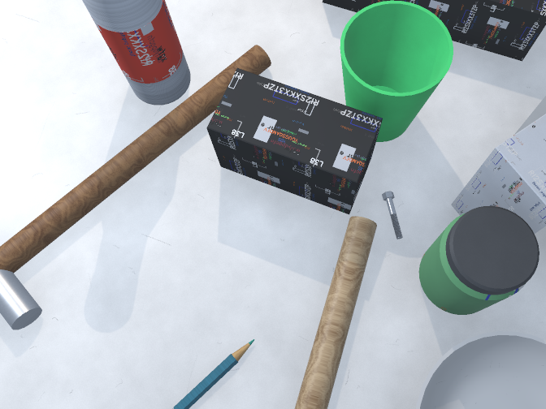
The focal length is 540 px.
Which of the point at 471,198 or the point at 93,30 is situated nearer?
the point at 471,198

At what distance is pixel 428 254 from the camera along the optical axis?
1.437 ft

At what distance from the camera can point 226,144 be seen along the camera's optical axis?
45.9 cm

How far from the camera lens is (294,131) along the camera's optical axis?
43.6 centimetres

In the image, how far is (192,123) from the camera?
51.7 cm

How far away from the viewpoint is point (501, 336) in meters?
0.419

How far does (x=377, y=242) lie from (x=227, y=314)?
0.483 feet

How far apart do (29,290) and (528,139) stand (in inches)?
16.88

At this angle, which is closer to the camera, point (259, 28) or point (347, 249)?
point (347, 249)

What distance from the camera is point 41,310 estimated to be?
47.4 cm

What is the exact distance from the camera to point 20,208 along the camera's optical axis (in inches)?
20.27

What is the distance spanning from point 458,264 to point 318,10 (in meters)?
0.329

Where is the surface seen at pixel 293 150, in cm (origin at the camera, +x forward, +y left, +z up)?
(43.1, -1.7, 4.3)

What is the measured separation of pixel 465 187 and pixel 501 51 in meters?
0.180

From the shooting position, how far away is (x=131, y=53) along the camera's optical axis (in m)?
0.463

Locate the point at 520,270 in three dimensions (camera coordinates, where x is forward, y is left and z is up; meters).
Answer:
(0.368, -0.172, -0.046)
